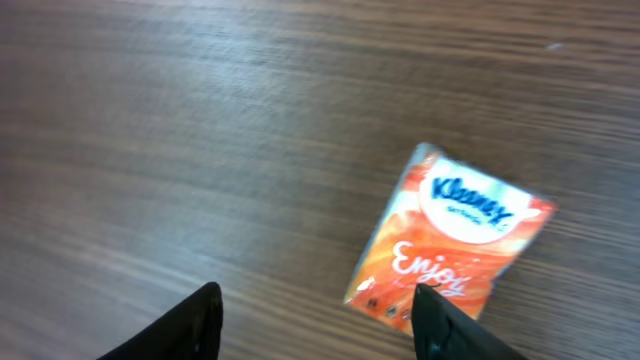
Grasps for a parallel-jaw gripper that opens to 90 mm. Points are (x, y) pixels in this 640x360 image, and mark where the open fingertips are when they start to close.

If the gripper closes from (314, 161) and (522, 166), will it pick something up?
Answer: No

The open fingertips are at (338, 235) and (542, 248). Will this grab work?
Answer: Yes

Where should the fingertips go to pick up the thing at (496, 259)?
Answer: [[356, 203], [510, 279]]

